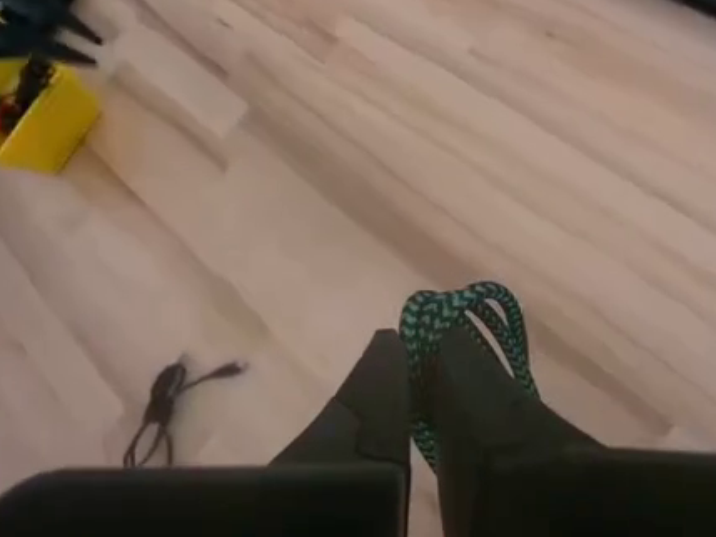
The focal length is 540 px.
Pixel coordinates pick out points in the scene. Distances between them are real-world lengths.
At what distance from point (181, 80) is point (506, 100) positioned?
12.64 inches

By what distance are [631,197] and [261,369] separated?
0.304 meters

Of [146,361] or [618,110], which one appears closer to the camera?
[618,110]

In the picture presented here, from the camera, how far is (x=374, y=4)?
0.483 metres

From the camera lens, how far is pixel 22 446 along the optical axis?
494 millimetres

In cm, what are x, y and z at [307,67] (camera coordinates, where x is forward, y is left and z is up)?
(49.1, 4.6, 18.4)

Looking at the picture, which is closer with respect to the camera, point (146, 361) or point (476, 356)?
point (476, 356)

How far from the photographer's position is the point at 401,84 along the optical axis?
1.490 feet

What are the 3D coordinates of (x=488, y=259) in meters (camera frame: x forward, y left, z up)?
(0.397, -0.095, 0.007)

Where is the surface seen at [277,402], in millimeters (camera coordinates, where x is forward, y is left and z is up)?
(423, 62, -104)

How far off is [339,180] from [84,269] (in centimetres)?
26.8

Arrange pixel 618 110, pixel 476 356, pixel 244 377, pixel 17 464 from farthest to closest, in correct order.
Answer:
pixel 17 464, pixel 244 377, pixel 618 110, pixel 476 356

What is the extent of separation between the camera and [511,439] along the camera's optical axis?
64 millimetres

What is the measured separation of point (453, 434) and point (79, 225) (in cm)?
54.8

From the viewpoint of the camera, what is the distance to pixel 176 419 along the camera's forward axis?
44.8 centimetres

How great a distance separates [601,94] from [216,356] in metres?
0.365

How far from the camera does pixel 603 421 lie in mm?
348

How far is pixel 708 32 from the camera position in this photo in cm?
38.4

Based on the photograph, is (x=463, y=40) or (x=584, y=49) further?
(x=463, y=40)

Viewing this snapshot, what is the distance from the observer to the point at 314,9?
0.504 m

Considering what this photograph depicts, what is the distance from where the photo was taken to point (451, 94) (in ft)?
1.435

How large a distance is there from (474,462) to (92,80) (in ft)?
2.091

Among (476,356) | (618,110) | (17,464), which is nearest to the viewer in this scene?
(476,356)
